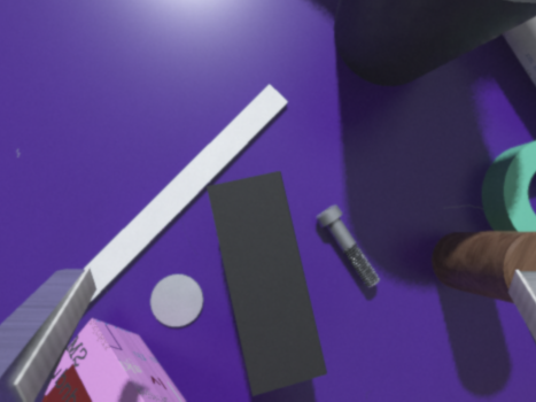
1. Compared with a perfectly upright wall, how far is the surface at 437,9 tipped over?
7°.
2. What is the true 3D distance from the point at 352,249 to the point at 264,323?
0.064 m.
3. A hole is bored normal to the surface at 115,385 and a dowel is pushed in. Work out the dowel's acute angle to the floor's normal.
44°.
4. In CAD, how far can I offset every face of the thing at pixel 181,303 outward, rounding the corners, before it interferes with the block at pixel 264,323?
0.014 m.
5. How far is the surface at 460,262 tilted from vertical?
0°.
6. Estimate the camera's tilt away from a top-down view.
6°.
